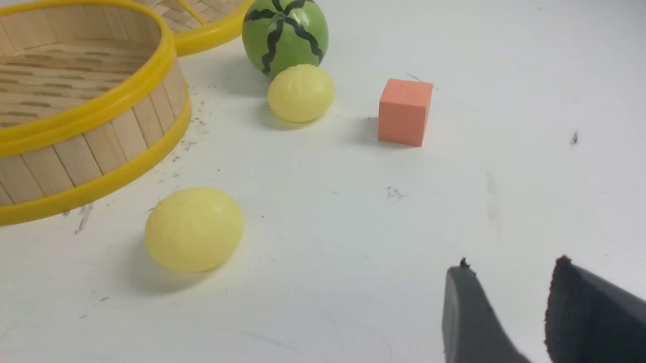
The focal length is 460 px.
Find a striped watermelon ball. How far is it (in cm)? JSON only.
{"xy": [285, 35], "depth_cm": 36.7}
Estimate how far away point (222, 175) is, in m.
0.331
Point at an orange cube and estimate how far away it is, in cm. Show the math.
Location: (405, 111)
Endpoints: (398, 143), (408, 80)
Span in the image = √((408 − 398)² + (143 − 80)²) = 64 px
Physical span ≈ 4.7 cm
Distance = focal length × physical span / span in the image = 460 × 4.7 / 64 = 33.8 cm
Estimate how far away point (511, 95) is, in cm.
38.7
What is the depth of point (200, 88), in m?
0.417
